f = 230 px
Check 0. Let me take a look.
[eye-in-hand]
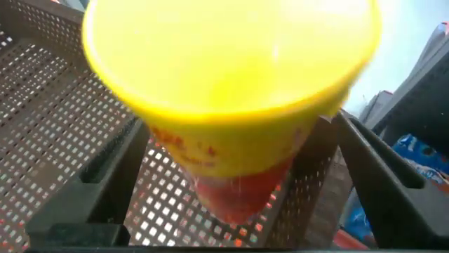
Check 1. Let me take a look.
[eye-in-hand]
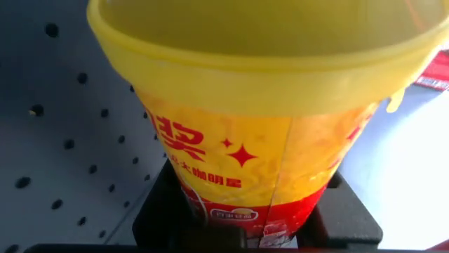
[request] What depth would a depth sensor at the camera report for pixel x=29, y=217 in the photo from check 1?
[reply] Pixel x=29, y=217 in the photo from check 1 is at a depth of 10.5 centimeters.
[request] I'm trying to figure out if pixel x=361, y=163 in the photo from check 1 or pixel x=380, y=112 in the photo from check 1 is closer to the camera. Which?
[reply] Looking at pixel x=361, y=163 in the photo from check 1 and pixel x=380, y=112 in the photo from check 1, what sits nearer the lens is pixel x=361, y=163 in the photo from check 1.
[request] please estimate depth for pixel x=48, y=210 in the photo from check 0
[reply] Relative to the camera, pixel x=48, y=210 in the photo from check 0 sits at a depth of 6.8 centimeters.
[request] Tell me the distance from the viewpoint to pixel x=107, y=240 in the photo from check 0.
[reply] In camera coordinates, pixel x=107, y=240 in the photo from check 0 has a depth of 6.1 centimeters.
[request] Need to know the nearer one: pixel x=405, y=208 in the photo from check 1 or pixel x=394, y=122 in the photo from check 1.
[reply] Of pixel x=405, y=208 in the photo from check 1 and pixel x=394, y=122 in the photo from check 1, nearest the camera position is pixel x=405, y=208 in the photo from check 1.
